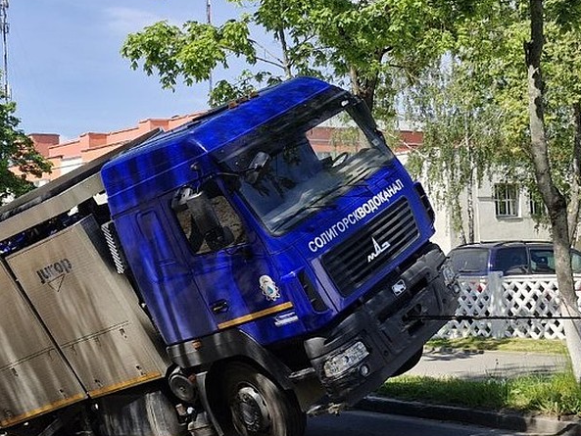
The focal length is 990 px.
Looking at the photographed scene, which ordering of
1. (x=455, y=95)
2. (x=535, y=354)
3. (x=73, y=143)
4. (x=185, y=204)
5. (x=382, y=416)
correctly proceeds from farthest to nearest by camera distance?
(x=73, y=143) > (x=455, y=95) > (x=535, y=354) > (x=382, y=416) > (x=185, y=204)

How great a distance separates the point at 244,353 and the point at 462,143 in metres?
33.6

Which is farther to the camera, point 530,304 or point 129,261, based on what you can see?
point 530,304

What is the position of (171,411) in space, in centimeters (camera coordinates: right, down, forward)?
(-118, 192, 995)

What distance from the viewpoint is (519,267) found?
19260mm

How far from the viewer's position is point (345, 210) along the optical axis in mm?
8932

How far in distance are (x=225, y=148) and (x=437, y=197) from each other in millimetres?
36057

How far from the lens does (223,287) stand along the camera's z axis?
29.2ft

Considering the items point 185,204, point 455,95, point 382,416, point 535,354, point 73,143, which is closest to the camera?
point 185,204

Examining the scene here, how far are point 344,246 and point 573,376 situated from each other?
318 cm

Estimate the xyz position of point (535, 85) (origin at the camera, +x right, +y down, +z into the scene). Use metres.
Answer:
(2.73, -1.47, 10.98)

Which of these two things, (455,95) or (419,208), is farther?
(455,95)

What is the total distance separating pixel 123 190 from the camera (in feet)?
30.4

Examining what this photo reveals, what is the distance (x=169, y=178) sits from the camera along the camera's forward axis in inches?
355

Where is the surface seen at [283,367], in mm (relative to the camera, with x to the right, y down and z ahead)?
(-59, 1314, 8743)

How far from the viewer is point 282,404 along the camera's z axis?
9002 mm

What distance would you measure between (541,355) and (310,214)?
293 inches

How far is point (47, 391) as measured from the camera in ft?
34.2

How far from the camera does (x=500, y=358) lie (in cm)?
1500

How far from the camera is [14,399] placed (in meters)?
10.7

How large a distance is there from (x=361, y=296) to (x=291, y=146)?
1588mm

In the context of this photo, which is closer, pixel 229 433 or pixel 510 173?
pixel 229 433

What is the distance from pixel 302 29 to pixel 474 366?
5.92 m
